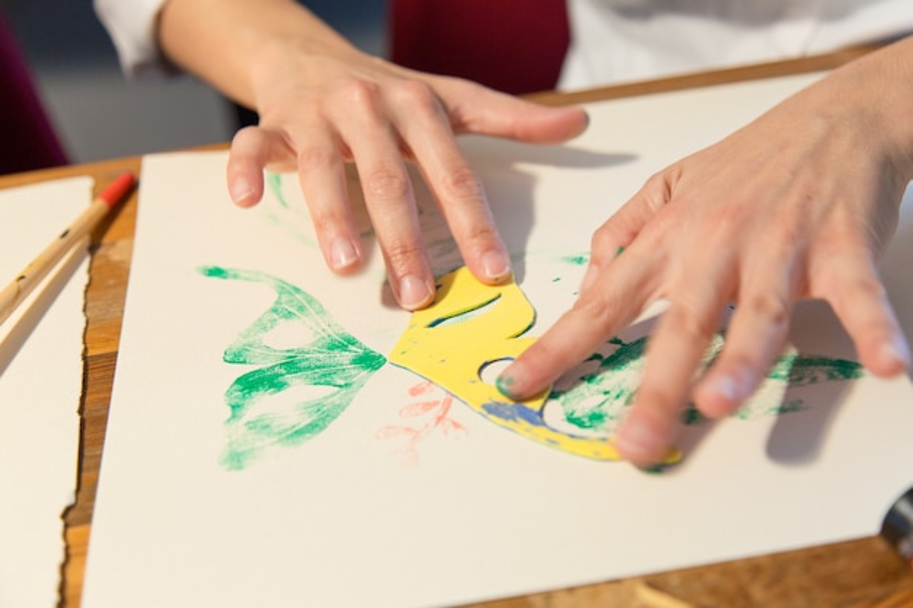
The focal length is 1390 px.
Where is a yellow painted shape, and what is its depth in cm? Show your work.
Pixel: (479, 349)
Edge pixels: (435, 299), (601, 460)
Size in the image = √((601 − 435)² + (460 − 299)²) = 231 px
Physical size ≈ 8.5 cm
Depth = focal length × physical size ÷ size in the image = 1390 × 8.5 ÷ 231 = 51.1 cm
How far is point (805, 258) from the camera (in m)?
0.478
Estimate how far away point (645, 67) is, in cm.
75.2
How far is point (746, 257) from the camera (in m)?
0.479
